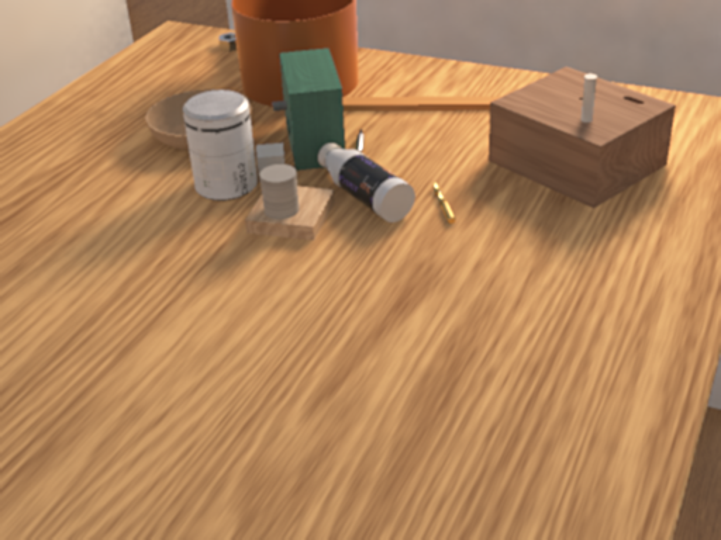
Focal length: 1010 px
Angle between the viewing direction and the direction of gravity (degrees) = 55
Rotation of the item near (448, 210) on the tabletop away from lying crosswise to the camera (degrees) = 81
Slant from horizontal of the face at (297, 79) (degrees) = 0
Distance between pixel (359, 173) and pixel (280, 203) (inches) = 3.9
